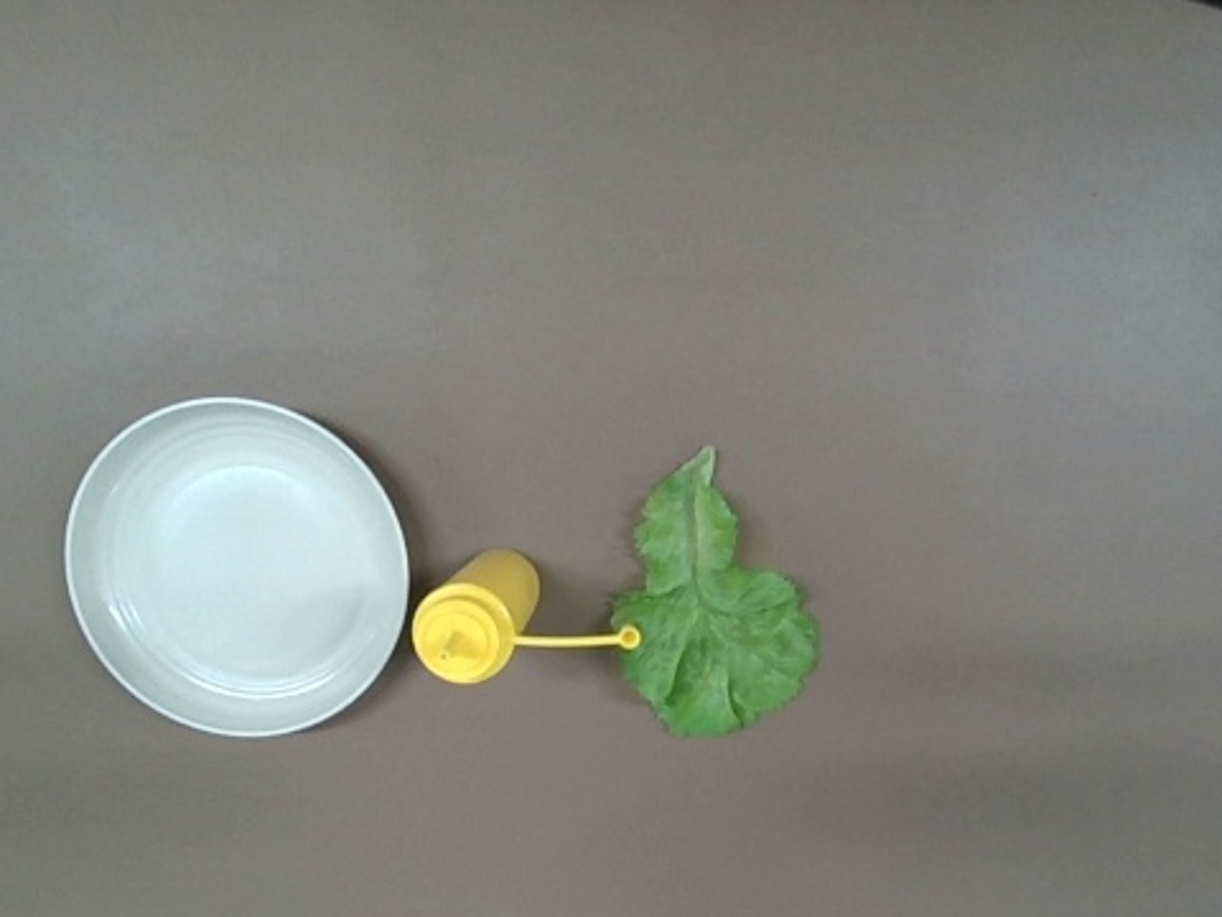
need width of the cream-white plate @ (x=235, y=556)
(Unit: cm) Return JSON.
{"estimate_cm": 19.6}
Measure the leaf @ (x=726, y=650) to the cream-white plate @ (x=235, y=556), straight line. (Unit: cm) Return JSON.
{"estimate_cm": 29.8}
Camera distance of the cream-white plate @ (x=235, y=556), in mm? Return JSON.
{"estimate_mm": 584}
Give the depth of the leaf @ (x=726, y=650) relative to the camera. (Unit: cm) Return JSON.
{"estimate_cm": 59.2}
